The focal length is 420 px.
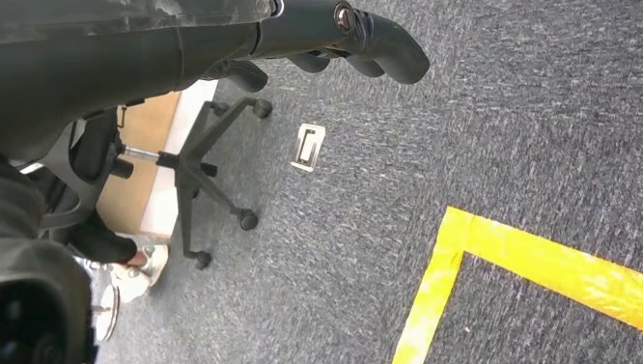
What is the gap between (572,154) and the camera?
0.65 meters

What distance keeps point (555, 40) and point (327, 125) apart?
1.866 feet

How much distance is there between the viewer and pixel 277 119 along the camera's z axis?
4.305 feet

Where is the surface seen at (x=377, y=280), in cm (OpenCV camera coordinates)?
(12.0, 21.0, 89.3)

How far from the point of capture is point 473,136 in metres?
0.79

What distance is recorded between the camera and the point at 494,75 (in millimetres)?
775

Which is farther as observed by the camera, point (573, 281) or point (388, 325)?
point (388, 325)

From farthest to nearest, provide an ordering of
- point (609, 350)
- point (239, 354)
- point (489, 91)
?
point (239, 354) → point (489, 91) → point (609, 350)

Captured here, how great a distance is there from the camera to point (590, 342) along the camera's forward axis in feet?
1.88

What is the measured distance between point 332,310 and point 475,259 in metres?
0.39

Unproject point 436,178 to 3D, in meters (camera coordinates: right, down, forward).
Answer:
(0.227, -0.007, 0.829)

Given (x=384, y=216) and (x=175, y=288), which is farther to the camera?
(x=175, y=288)

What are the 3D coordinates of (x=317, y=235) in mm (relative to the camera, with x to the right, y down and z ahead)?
(-11, 136, 1072)

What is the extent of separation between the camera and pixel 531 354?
62.8cm

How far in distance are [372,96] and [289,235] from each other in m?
0.44

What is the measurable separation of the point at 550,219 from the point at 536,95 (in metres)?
0.21

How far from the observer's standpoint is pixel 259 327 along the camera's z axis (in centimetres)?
118.5

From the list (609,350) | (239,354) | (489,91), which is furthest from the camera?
(239,354)

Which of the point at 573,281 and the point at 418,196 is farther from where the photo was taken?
the point at 418,196

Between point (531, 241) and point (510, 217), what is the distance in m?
0.05

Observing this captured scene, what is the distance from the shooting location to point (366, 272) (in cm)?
92.3

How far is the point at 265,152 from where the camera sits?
132.9 cm

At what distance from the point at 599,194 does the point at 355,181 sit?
511mm
